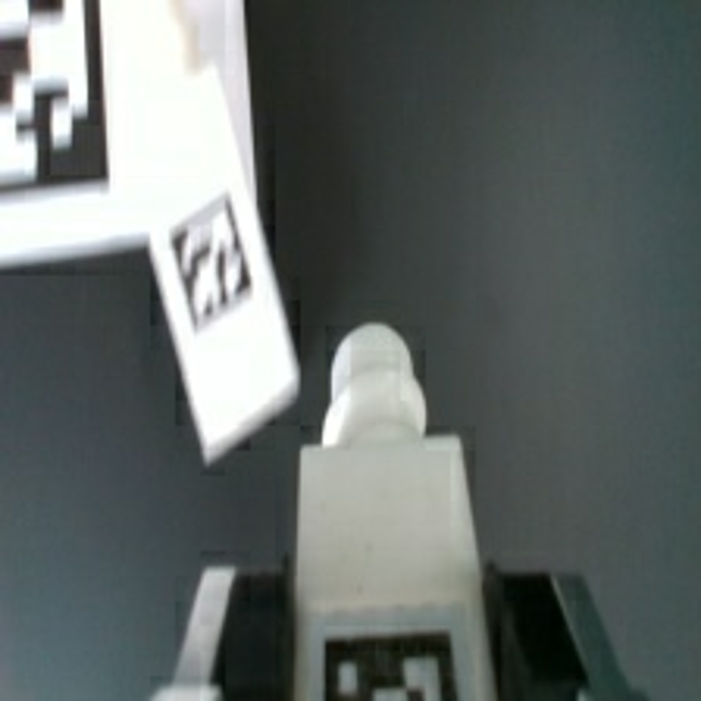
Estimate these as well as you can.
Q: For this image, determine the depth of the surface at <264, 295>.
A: 6.0 inches
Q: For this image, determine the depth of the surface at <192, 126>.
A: 6.0 inches
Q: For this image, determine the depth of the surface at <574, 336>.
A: 7.5 inches
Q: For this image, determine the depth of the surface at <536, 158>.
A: 7.5 inches
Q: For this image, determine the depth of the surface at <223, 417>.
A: 5.8 inches
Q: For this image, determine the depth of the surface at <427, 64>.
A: 7.3 inches
